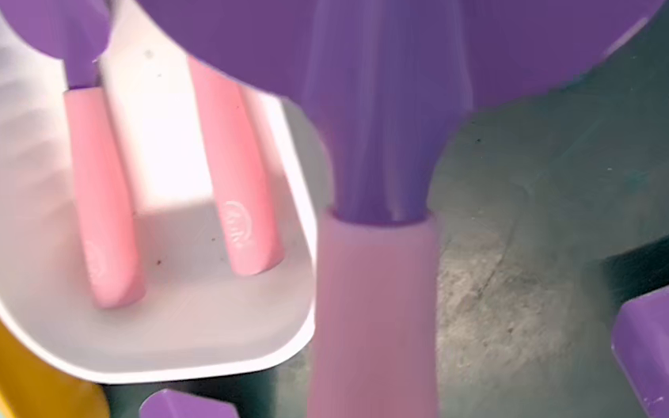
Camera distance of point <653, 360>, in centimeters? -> Approximately 23.7 cm.
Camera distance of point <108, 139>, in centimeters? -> Approximately 25.5 cm.
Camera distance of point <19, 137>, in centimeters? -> Approximately 25.6 cm.
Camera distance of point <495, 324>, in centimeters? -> Approximately 26.6 cm.
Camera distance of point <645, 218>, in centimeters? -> Approximately 22.8 cm.
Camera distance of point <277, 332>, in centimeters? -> Approximately 22.3 cm.
